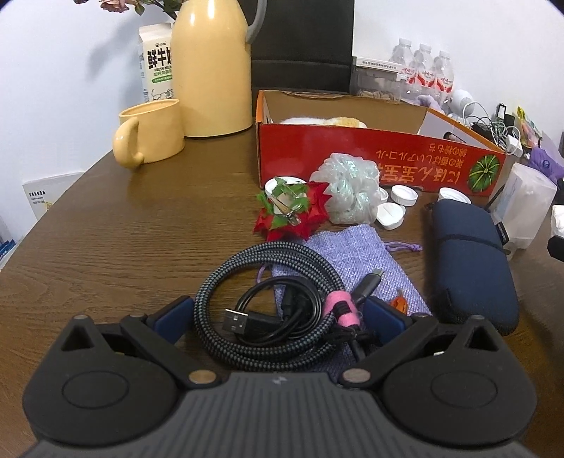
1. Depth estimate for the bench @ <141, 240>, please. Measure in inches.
Judging by eye, the bench @ <141, 240> is 8.1 inches from the camera.
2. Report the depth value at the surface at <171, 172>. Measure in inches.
Seen from the camera, the surface at <171, 172> lies at a depth of 12.1 inches.
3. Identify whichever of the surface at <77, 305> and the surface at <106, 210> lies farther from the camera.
Of the pair the surface at <77, 305> and the surface at <106, 210>, the one farther out is the surface at <106, 210>.
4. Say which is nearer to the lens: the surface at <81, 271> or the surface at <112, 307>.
Of the two, the surface at <81, 271> and the surface at <112, 307>, the one nearest the camera is the surface at <112, 307>.
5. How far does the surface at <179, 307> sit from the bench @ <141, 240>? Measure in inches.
The bench @ <141, 240> and the surface at <179, 307> sit about 4.5 inches from each other.
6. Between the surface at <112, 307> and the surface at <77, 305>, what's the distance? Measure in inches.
The distance of the surface at <112, 307> from the surface at <77, 305> is about 1.4 inches.
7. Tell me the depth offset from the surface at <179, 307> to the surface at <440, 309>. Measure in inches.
How much farther the surface at <440, 309> is than the surface at <179, 307> from the camera: 0.8 inches.
